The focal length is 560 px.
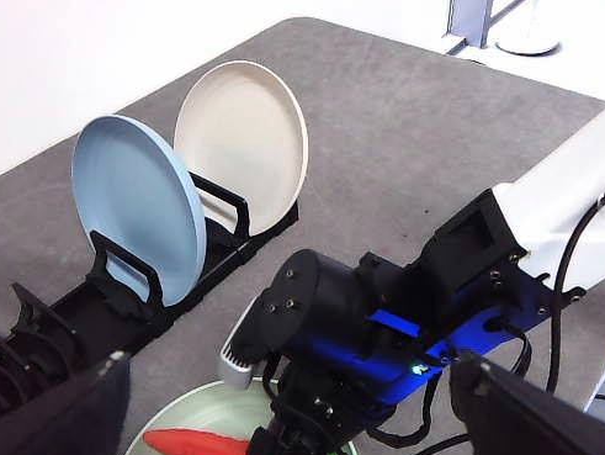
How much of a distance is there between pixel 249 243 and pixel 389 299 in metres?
0.348

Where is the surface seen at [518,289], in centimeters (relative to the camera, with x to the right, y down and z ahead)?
(12.1, 3.5, 31.5)

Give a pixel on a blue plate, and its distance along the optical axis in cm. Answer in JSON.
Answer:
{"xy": [129, 218], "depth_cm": 61.5}

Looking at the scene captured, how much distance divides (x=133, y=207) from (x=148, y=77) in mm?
452

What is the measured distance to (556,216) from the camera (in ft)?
0.991

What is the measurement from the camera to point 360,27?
140.9 centimetres

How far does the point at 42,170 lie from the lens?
838 millimetres

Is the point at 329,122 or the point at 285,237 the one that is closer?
the point at 285,237

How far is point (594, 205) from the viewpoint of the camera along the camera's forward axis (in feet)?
0.981

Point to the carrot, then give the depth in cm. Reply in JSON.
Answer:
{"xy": [198, 449], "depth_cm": 44.9}

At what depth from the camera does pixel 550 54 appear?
8.222 feet

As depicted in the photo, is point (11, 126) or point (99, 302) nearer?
point (99, 302)

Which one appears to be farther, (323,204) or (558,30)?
(558,30)

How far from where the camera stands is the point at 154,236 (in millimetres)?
594

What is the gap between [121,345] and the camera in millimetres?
562

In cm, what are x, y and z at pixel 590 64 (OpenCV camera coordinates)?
(120.8, -68.1, 242.1)

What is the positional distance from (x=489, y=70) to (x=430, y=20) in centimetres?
80.5

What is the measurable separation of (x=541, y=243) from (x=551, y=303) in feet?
0.142

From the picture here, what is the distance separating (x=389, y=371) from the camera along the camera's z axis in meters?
0.347
